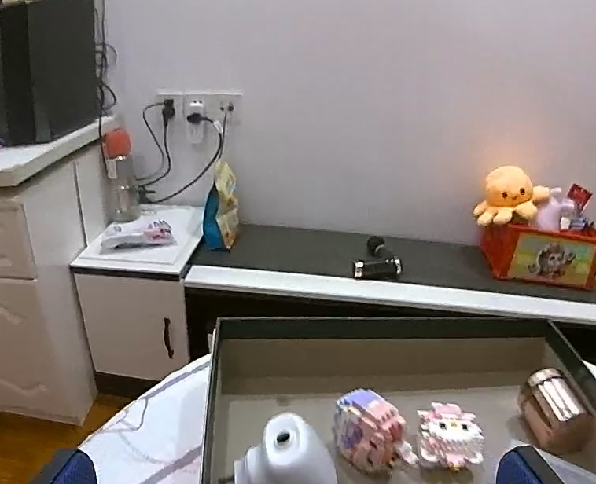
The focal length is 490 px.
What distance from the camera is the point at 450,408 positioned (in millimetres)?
317

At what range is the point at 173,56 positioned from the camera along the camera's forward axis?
1.27m

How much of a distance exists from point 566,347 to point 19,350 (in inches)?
46.57

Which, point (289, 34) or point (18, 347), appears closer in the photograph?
point (18, 347)

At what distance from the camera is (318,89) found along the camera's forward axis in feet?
4.23

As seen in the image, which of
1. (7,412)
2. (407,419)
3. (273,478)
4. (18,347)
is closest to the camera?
(273,478)

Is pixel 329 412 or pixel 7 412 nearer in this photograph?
pixel 329 412

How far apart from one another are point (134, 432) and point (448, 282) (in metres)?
1.01

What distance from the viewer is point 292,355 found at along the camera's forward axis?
36.0cm

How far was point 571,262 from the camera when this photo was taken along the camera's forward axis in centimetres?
118.5

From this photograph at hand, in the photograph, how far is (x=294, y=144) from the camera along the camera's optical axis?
4.452 feet

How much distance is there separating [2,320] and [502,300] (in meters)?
1.24

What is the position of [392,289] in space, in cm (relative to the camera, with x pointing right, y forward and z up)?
(22.5, 113.6, -11.0)

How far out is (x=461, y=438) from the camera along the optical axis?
28.4cm

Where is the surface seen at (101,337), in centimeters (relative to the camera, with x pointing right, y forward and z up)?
(-52.8, 120.8, -24.5)

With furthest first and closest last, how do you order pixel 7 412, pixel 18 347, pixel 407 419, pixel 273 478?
pixel 7 412, pixel 18 347, pixel 407 419, pixel 273 478

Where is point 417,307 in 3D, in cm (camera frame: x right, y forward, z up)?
(27.5, 109.0, -14.8)

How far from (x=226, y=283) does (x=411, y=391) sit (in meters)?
0.81

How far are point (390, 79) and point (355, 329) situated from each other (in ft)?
3.47

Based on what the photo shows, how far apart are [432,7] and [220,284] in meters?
0.92

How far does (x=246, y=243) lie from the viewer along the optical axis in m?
1.32

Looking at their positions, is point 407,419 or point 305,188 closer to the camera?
point 407,419

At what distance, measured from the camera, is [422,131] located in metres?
1.31
